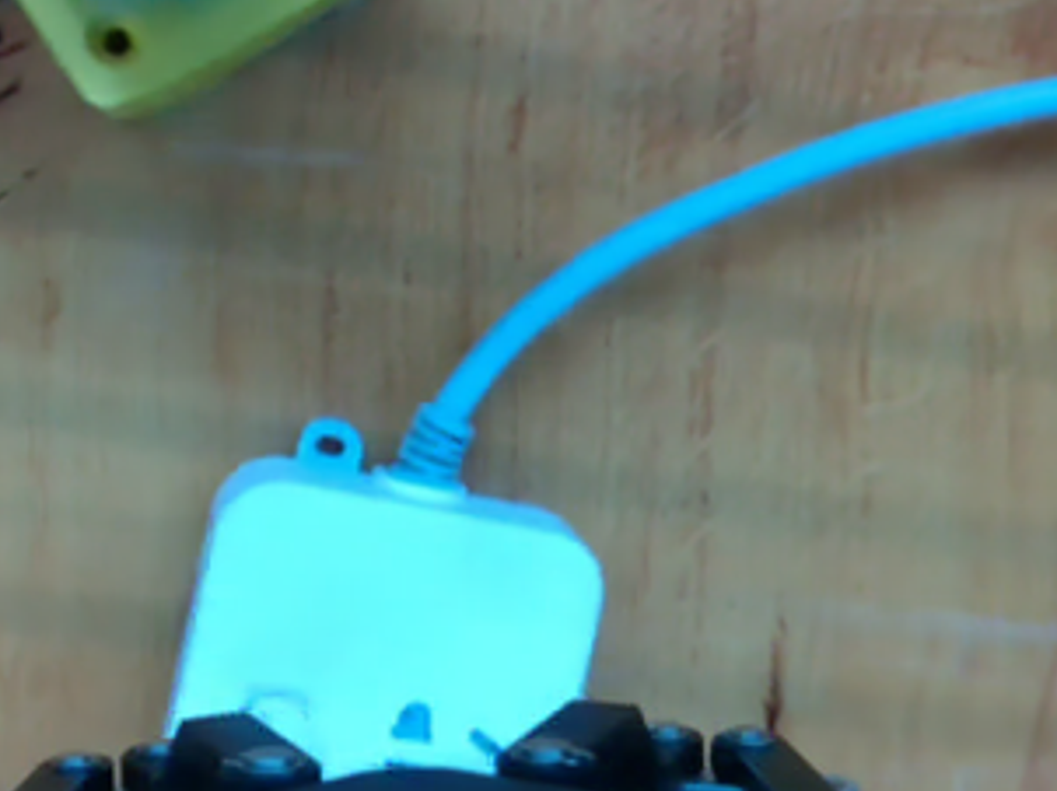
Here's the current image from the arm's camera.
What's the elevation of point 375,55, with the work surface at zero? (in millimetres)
0 mm
